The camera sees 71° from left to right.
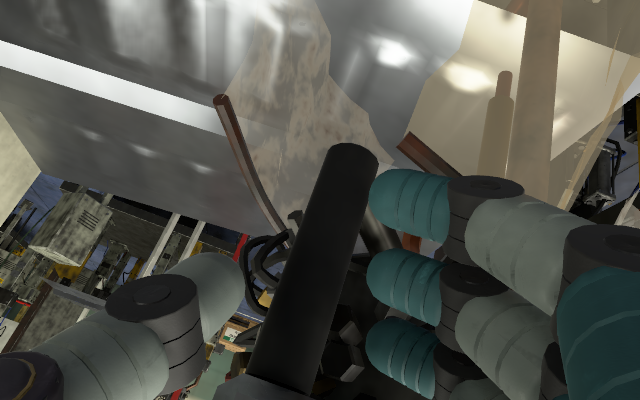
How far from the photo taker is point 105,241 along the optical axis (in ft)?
13.14

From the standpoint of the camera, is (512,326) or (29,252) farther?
(29,252)

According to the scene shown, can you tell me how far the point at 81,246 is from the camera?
7.620ft

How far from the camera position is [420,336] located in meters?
0.20

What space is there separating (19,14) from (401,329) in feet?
2.61

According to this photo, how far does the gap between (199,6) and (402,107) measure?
1.067 ft

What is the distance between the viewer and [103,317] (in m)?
0.15

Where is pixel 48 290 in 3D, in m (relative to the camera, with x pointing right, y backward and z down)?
(-2.363, -3.920, 0.788)

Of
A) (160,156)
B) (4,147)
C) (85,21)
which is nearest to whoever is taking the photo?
(85,21)

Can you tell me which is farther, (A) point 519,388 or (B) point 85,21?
(B) point 85,21

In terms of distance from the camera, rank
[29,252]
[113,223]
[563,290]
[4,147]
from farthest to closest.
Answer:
[113,223] → [29,252] → [4,147] → [563,290]

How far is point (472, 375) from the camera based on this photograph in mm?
174

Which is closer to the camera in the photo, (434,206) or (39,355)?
(39,355)

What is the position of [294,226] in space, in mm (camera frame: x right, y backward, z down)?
(-15, -269, 16)

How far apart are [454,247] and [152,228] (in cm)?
336.6

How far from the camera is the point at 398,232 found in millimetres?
1064

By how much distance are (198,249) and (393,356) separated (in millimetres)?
3127

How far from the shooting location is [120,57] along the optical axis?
2.408 ft

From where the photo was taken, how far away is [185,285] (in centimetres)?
16.5

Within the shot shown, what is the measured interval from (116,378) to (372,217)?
17.0cm

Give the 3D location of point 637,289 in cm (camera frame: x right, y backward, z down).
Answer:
(6.3, -9.0, 1.8)

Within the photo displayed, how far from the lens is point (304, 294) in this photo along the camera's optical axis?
213 mm
